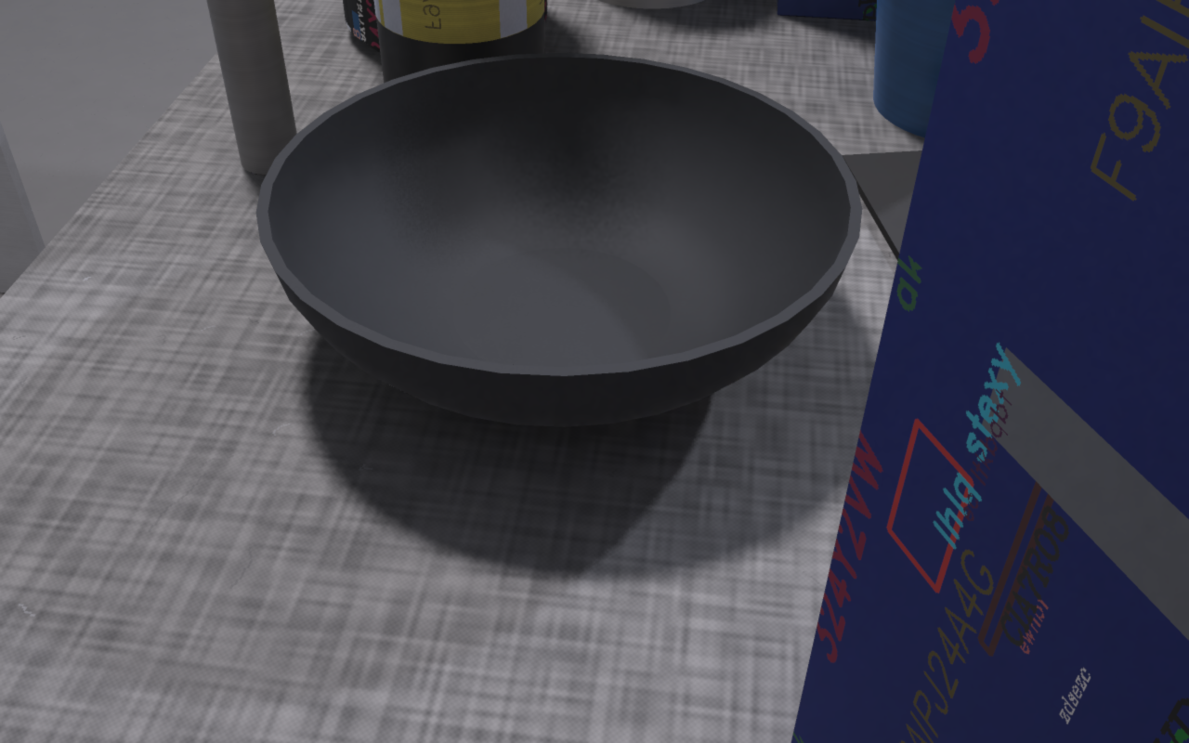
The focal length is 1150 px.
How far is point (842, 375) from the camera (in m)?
0.32
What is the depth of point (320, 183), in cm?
33.2
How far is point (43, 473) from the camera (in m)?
0.29
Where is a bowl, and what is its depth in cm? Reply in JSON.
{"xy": [559, 234], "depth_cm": 36.5}
